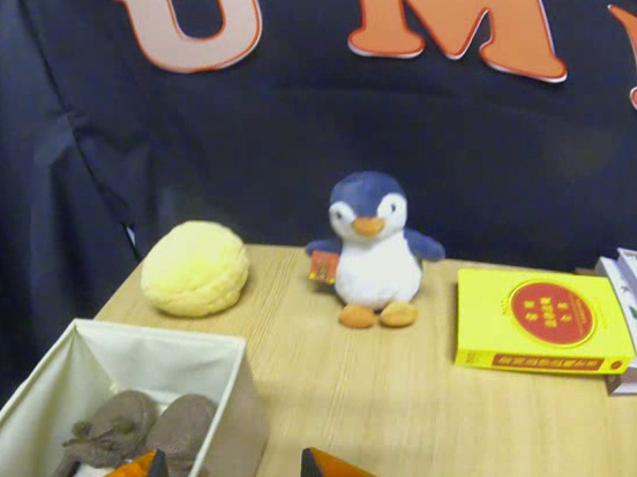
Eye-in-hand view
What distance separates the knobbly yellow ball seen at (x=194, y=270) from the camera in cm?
50.5 cm
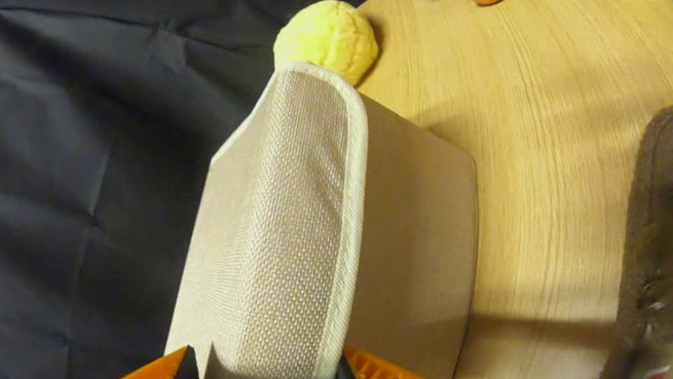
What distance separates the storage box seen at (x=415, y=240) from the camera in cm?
18.8 cm
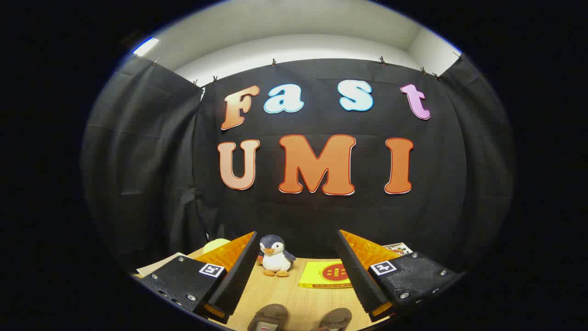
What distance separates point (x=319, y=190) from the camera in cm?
73.1 cm
